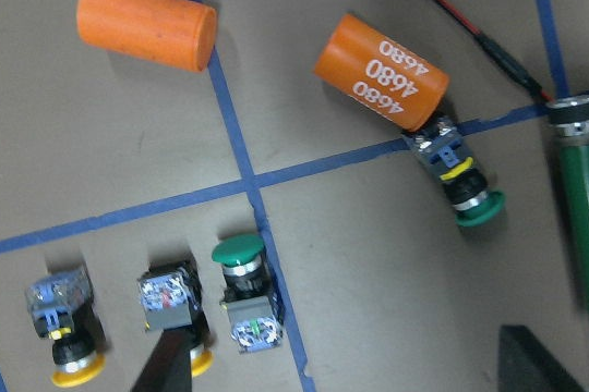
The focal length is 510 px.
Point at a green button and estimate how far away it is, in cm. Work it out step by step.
Location: (238, 249)
Opposite edges: (213, 259), (263, 242)
Size in the image = sqrt((263 - 213)**2 + (259 - 242)**2) = 53 px
Actual size ~ 3.7 cm
Depth = focal length * actual size / size in the image = 510 * 3.7 / 53 = 35.6 cm
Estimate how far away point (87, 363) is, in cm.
37.3
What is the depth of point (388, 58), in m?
0.323
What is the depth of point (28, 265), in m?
0.393
